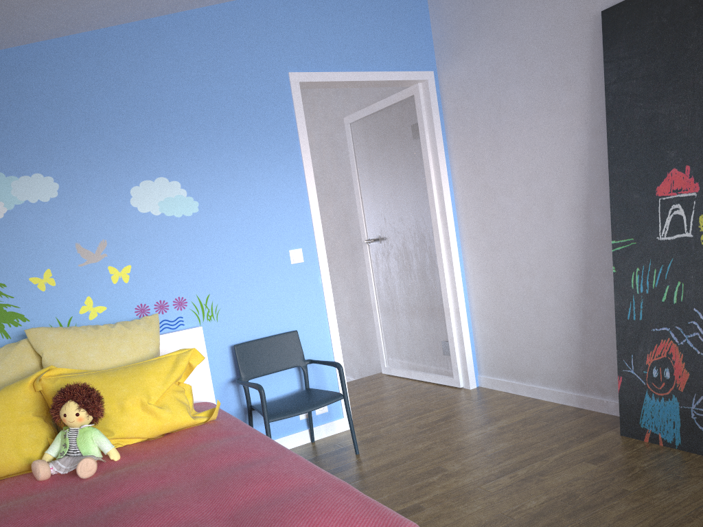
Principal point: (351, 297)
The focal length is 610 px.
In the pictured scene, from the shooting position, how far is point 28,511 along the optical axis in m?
1.86

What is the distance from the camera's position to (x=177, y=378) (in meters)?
2.55

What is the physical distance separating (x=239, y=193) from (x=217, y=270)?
0.44 meters

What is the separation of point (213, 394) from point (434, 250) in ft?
5.97

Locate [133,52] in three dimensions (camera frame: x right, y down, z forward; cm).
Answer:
(-110, -124, 307)

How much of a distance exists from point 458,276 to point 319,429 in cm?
138

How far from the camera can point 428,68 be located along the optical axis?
395 cm

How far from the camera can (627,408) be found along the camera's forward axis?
2909 millimetres

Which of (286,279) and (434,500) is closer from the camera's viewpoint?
(434,500)

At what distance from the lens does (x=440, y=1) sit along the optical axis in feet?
12.6

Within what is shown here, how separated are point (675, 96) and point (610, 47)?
0.43 metres

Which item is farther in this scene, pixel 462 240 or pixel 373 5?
pixel 462 240

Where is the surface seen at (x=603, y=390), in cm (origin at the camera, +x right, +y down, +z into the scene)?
(136, 51, 328)

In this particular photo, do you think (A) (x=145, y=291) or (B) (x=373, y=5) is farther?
(B) (x=373, y=5)

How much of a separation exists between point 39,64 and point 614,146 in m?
2.73

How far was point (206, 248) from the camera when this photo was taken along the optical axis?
10.7 feet

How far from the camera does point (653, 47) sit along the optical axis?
2636mm

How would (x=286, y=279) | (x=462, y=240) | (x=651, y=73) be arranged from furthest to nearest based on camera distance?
(x=462, y=240) → (x=286, y=279) → (x=651, y=73)

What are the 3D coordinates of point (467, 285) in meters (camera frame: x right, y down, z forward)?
(0.78, -0.08, 4.11)

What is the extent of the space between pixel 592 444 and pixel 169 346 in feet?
7.01

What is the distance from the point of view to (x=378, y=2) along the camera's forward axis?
3.76 m

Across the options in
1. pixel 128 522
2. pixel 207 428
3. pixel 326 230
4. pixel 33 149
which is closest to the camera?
pixel 128 522

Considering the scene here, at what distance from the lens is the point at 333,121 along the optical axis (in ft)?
17.3
